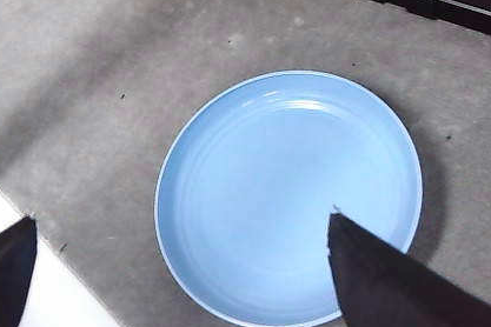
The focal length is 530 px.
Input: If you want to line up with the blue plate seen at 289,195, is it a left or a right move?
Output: Easy: right.
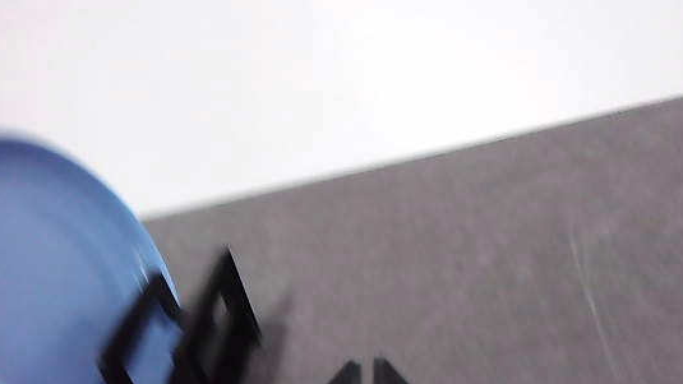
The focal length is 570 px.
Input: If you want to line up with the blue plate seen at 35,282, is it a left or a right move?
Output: Easy: left.
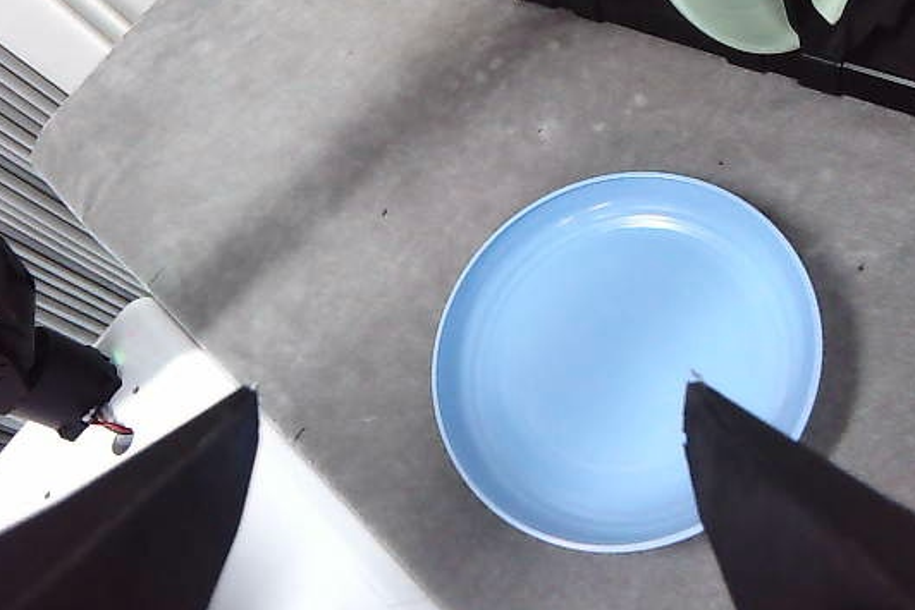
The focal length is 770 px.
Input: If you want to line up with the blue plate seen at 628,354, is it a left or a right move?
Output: Easy: right.
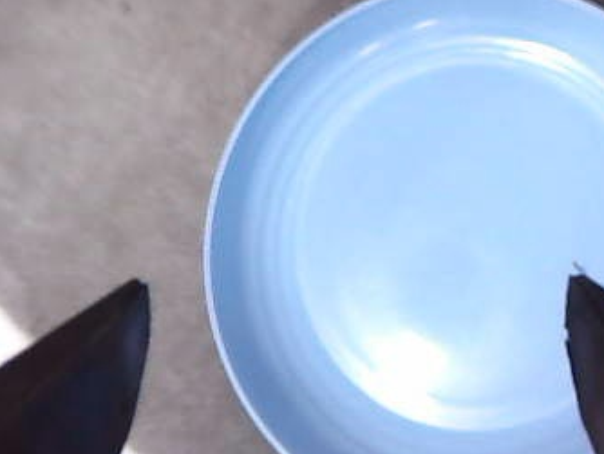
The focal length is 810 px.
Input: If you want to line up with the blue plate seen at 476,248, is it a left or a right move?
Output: Easy: right.
